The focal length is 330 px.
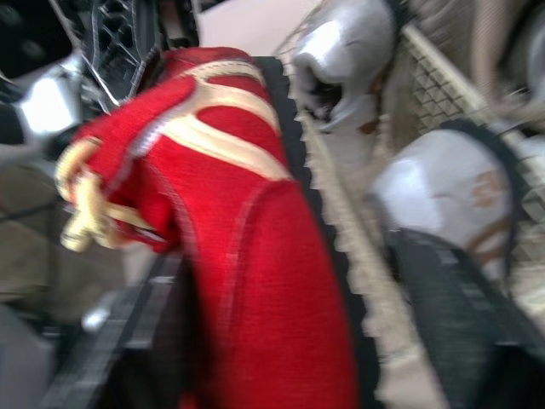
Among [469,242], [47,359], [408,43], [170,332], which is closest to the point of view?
[170,332]

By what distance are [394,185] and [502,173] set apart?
1.75 inches

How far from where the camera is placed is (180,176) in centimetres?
8.3

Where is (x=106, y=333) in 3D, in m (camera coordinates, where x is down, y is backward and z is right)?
(0.024, -0.063, -0.031)

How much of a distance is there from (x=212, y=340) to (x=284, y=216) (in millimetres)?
33

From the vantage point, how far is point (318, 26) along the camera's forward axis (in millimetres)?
183

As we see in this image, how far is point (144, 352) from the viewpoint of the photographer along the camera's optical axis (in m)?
0.061

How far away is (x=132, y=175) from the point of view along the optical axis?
8.9 cm

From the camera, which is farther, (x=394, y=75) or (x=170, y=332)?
(x=394, y=75)

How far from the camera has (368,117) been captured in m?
0.220

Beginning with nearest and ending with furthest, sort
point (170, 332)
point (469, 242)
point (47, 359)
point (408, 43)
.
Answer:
point (170, 332)
point (469, 242)
point (408, 43)
point (47, 359)

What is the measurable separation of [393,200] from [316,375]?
0.309 ft

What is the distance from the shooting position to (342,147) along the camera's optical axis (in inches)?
9.55

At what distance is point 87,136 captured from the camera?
0.095 m

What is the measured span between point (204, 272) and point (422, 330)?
0.194 feet

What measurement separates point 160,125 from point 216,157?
1.8 centimetres

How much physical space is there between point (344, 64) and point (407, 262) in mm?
131

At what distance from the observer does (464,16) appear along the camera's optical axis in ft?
0.621

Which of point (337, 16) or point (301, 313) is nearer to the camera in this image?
point (301, 313)

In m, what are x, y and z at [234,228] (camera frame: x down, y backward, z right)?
(0.005, -0.077, -0.009)

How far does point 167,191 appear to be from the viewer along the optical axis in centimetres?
8.4

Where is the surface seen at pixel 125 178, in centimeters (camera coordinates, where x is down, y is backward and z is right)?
(-0.8, -8.9, -3.9)

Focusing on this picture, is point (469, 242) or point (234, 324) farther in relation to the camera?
point (469, 242)
